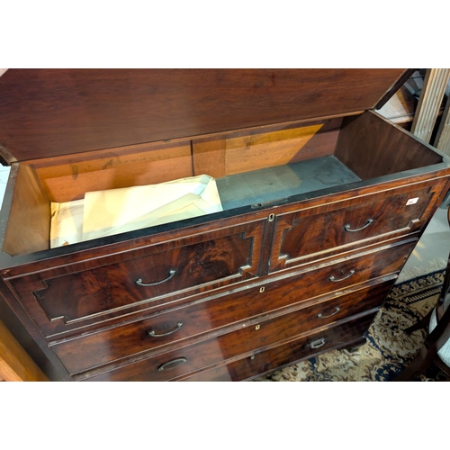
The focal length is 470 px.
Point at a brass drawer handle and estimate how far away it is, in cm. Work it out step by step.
Pixel: (157, 283)
Endpoints: (136, 283), (175, 274)
Size in the image = sqrt((175 - 136)**2 + (283 - 274)**2) = 40 px
Physical size ~ 9.6 cm
Distance = focal length * physical size / size in the image = 470 * 9.6 / 40 = 112.8 cm
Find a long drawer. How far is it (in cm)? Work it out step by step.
Pixel: (234, 310)
Endpoints: (58, 355), (412, 245)
Size in the image = sqrt((412 - 58)**2 + (355 - 245)**2) = 371 px
Physical size ~ 103.0 cm
Distance = focal length * physical size / size in the image = 470 * 103.0 / 371 = 130.5 cm
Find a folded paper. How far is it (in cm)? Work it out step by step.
Pixel: (134, 209)
Endpoints: (53, 223), (217, 191)
Size in the image = sqrt((217 - 53)**2 + (223 - 191)**2) = 167 px
Physical size ~ 48.8 cm
Distance = focal length * physical size / size in the image = 470 * 48.8 / 167 = 137.3 cm
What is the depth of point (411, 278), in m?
2.05
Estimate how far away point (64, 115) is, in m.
1.12
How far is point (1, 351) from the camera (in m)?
1.13
